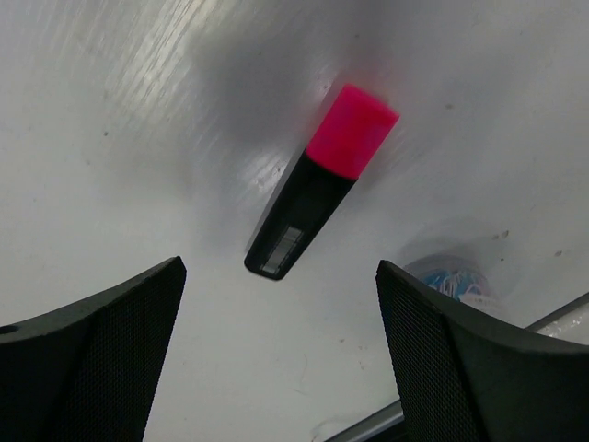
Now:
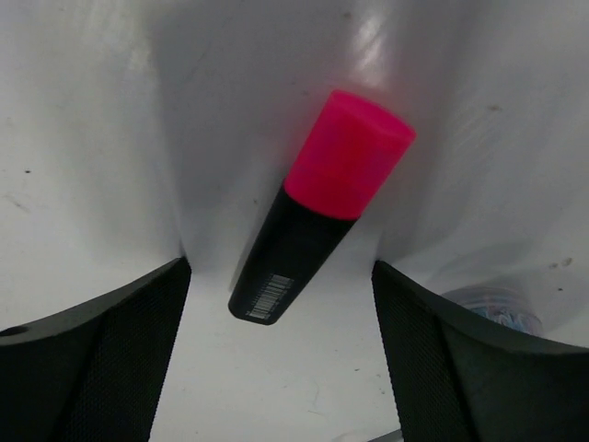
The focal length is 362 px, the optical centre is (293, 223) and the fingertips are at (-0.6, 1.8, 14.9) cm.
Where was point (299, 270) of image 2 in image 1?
[310, 222]
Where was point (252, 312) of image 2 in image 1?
[265, 266]
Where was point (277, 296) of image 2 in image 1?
[288, 249]
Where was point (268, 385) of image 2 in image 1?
[263, 355]
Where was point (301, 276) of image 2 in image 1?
[310, 230]
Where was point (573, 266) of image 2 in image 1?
[510, 238]
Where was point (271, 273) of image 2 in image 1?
[287, 226]
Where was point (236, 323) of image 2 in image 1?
[248, 278]
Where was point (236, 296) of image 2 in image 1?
[254, 251]
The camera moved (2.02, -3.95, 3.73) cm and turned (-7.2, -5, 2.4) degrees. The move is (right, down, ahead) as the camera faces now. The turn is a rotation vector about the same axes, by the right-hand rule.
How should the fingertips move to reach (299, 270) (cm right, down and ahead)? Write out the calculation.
Same point in image 1: (310, 222)
Lens distortion: small
With the camera's turn undone = (310, 222) rotated by (7.2, 5, -2.4) degrees = (341, 175)
Parallax in y = 175 - 270 = -95 px
Pixels from centre = 175 - 223 = -48 px
Depth = (focal length * move down - pixels from centre * move ahead) / parallax = (362 * (-3.95) - (-48) * 3.73) / (-95) = (-1429.9 - (-179.04)) / (-95) = -1250.86 / (-95) = 13.2 cm
Right of the camera = (x - centre x) * depth / focal length = (299 - 293) * 13.2 / 362 = 0.2 cm
Down from the camera = (y - centre y) * depth / focal length = (270 - 223) * 13.2 / 362 = 1.7 cm
Offset = (right, down, depth) - fingertips = (0.2, 1.7, 13.2) - (-0.6, 1.8, 14.9) = (0.8, -0.1, -1.7) cm
If I closed now, would that point be between the fingertips? maybe
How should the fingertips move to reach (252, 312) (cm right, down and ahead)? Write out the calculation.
Same point in image 1: (265, 266)
Lens distortion: small
With the camera's turn undone = (265, 266) rotated by (7.2, 5, -2.4) degrees = (298, 221)
Parallax in y = 221 - 312 = -91 px
Pixels from centre = 221 - 223 = -2 px
Depth = (focal length * move down - pixels from centre * move ahead) / parallax = (362 * (-3.95) - (-2) * 3.73) / (-91) = (-1429.9 - (-7.46)) / (-91) = -1422.44 / (-91) = 15.6 cm
Right of the camera = (x - centre x) * depth / focal length = (252 - 293) * 15.6 / 362 = -1.8 cm
Down from the camera = (y - centre y) * depth / focal length = (312 - 223) * 15.6 / 362 = 3.8 cm
Offset = (right, down, depth) - fingertips = (-1.8, 3.8, 15.6) - (-0.6, 1.8, 14.9) = (-1.2, 2.0, 0.7) cm
If I closed now, would that point be between the fingertips? no
